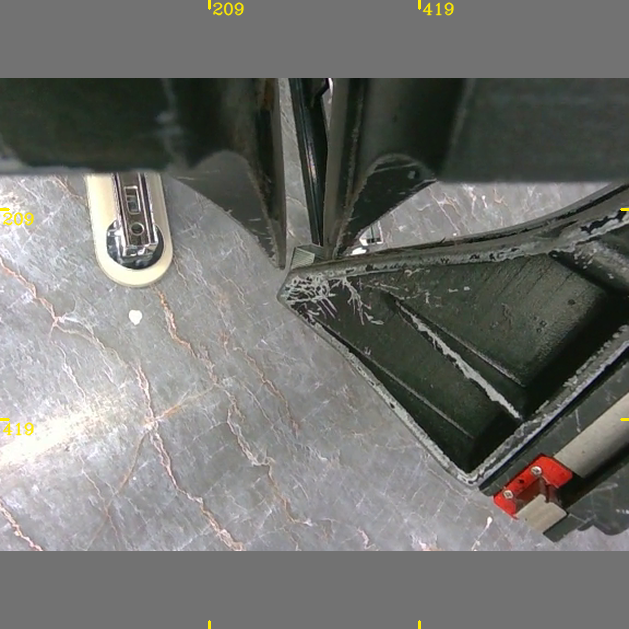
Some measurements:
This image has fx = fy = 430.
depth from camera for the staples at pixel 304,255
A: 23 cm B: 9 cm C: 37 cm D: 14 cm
D
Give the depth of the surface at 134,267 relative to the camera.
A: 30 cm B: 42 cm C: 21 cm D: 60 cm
C
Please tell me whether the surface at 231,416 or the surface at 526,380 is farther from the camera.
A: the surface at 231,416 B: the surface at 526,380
A
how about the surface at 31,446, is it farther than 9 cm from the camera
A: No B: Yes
B
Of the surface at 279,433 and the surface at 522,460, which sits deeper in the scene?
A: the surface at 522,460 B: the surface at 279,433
B
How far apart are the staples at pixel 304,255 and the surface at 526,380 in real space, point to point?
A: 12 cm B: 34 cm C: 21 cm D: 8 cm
D
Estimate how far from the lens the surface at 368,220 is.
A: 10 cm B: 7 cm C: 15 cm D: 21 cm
A
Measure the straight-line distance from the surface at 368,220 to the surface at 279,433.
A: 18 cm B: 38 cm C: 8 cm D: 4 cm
A
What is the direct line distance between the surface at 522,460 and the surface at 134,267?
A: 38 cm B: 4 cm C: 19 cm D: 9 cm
C
